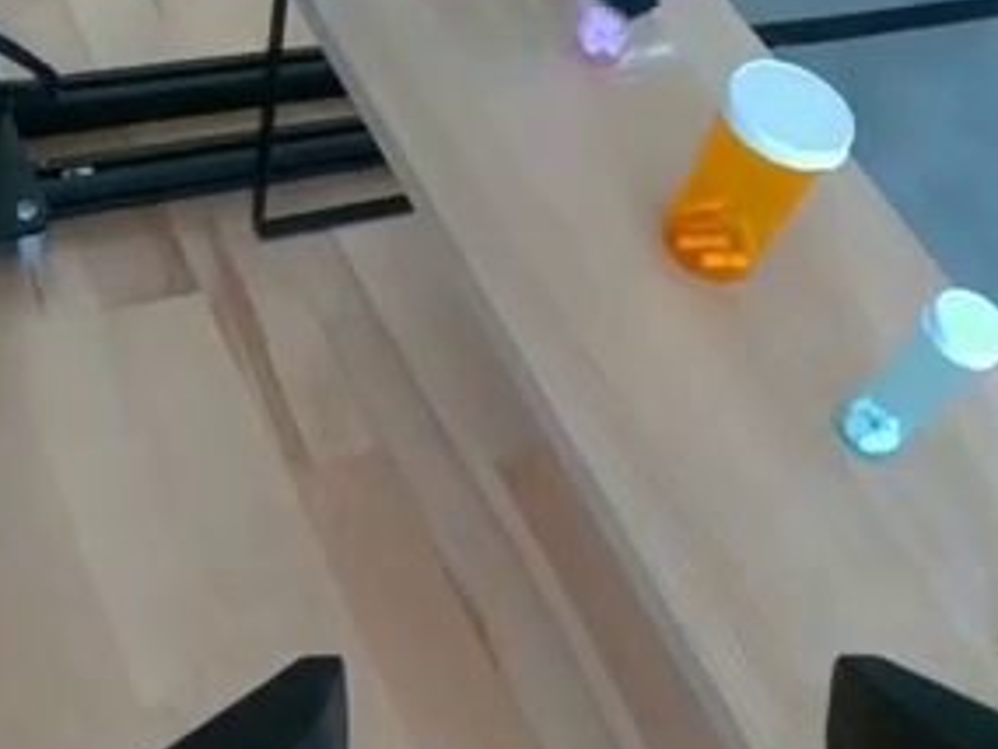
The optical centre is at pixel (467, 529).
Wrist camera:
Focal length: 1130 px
Tell me the coordinates of the orange bottle in the camera's frame of reference, where the axes are x right, y down, z forward, in centimetres. (10.4, -12.4, 36.9)
